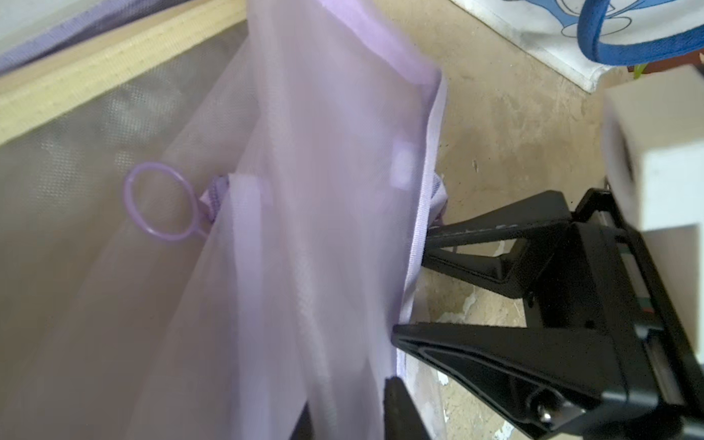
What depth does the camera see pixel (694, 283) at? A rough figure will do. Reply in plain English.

From where the picture was taken, pixel (694, 283) is about 0.10 m away.

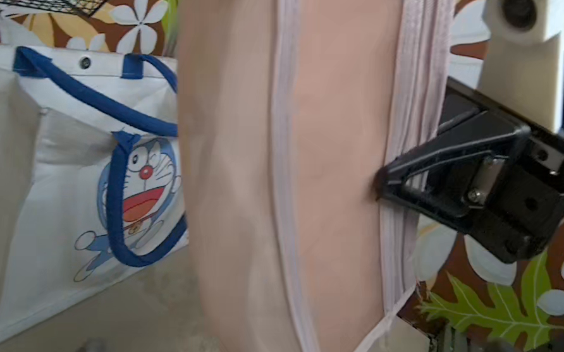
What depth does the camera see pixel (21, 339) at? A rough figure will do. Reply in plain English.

From where the picture was taken, pixel (21, 339) is about 0.45 m away.

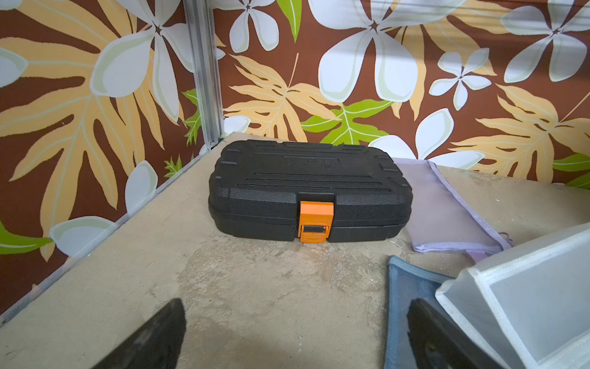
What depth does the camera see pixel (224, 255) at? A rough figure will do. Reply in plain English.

From where the picture was taken, pixel (224, 255) is about 0.25 m away.

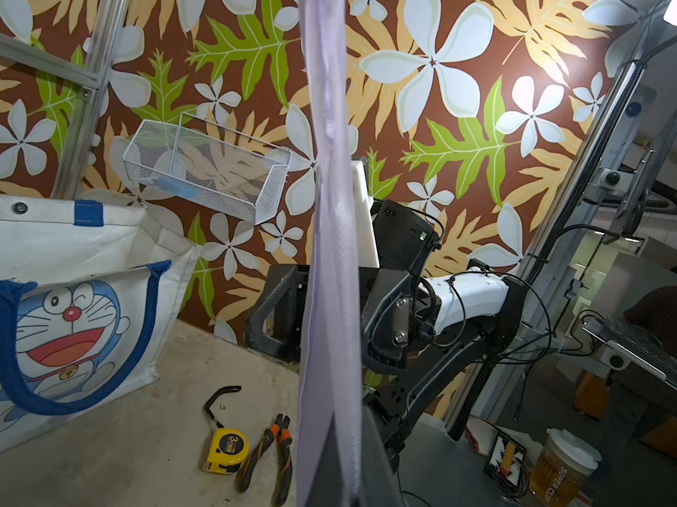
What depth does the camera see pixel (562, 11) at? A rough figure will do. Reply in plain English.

From where the picture was taken, pixel (562, 11) is about 0.61 m away.

